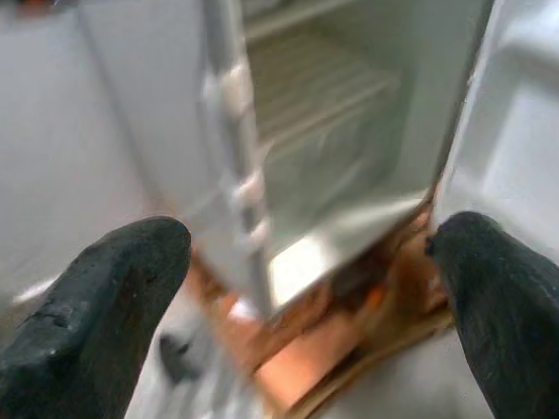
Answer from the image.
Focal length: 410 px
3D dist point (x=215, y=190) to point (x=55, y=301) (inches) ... 17
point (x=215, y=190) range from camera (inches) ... 19
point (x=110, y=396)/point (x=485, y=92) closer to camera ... point (x=110, y=396)
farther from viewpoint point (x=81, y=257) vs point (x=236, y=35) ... point (x=236, y=35)
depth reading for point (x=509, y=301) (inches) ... 3
